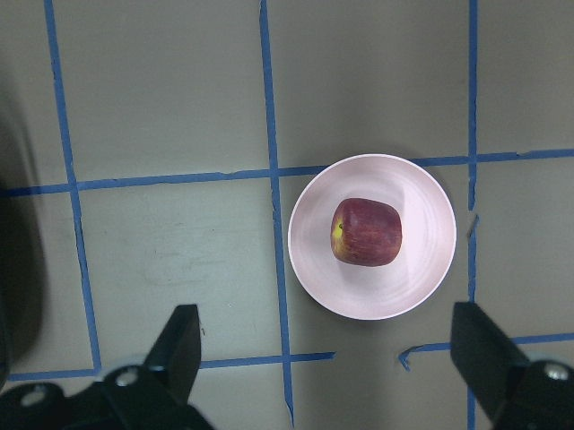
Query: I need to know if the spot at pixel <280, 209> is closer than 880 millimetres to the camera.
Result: Yes.
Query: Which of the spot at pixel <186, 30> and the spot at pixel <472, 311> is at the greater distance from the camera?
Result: The spot at pixel <186, 30>.
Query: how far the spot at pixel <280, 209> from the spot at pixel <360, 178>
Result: ~104 millimetres.
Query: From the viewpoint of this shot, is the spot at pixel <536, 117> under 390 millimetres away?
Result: No.
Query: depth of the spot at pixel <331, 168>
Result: ~479 millimetres.
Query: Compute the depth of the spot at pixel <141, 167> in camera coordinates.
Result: ~498 millimetres.
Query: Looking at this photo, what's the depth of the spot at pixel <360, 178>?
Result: ~502 millimetres.
